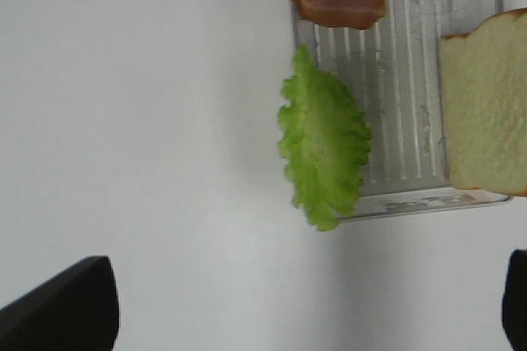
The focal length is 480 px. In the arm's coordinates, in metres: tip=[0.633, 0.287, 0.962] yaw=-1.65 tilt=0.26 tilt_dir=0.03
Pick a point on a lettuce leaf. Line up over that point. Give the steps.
Lettuce leaf: at (324, 145)
Spot straight below the gripper: (312, 185)
Error right in the image ≈ 0.007 m
Error up in the image ≈ 0.021 m
Image right, in the arm's axes = (cos(yaw), sin(yaw)) = (cos(-1.65), sin(-1.65)) = (-0.079, -0.997)
Image up, in the arm's axes = (-sin(yaw), cos(yaw)) = (0.997, -0.079)
Move = error right · image right + error up · image up = 0.007 · (-0.079, -0.997) + 0.021 · (0.997, -0.079) = (0.020, -0.009) m
Goal = tip + move = (0.633, 0.287) + (0.020, -0.009) = (0.653, 0.278) m
Distance to move = √(0.020² + (-0.009)²) = 0.022 m
Lined up before the move (within 0.02 m)? 0.022 ≥ 0.02, so no
